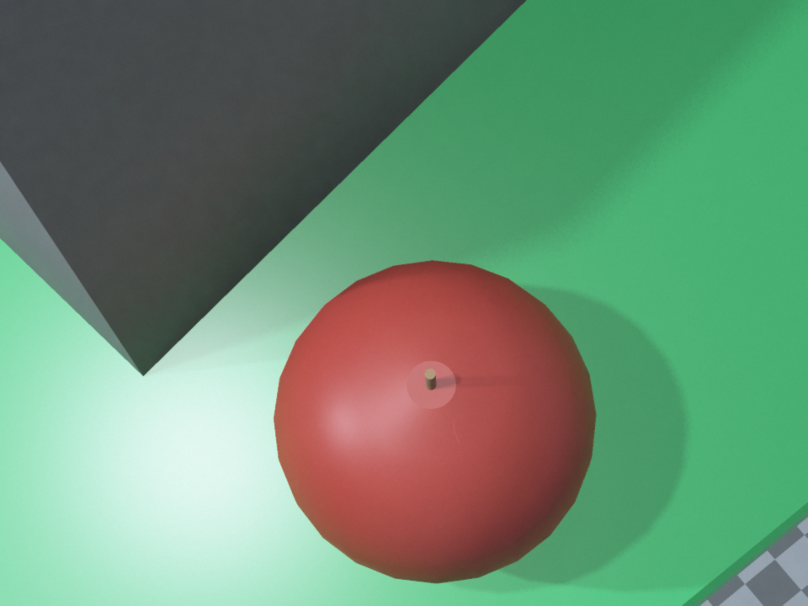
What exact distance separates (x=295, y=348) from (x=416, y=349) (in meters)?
0.037

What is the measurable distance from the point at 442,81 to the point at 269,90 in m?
0.107

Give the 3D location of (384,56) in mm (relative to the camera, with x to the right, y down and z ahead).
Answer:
(-5, -63, 503)

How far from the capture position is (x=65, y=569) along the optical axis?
521mm

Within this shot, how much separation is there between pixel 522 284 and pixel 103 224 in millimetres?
142

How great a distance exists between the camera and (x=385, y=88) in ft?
1.712

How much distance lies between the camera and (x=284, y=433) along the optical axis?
0.475 m

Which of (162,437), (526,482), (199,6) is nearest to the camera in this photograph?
(199,6)

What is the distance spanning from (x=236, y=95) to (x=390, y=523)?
0.106 metres

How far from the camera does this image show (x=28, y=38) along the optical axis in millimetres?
350

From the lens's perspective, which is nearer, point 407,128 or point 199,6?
point 199,6

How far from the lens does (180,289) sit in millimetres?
508

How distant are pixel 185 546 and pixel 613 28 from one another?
189 millimetres

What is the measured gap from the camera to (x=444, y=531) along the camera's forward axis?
45.9 cm

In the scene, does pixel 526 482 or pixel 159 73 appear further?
pixel 526 482

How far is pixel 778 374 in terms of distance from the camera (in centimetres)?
52.9

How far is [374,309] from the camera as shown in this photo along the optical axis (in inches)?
18.41

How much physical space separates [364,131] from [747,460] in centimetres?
13.6

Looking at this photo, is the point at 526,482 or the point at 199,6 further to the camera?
the point at 526,482

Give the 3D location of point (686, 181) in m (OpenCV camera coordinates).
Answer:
(0.079, -0.034, 0.545)

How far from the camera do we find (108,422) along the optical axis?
0.532m

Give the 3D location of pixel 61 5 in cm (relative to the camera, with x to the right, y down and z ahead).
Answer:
(-6.1, -5.3, 35.1)

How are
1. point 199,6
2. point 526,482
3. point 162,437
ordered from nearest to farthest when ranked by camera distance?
point 199,6
point 526,482
point 162,437
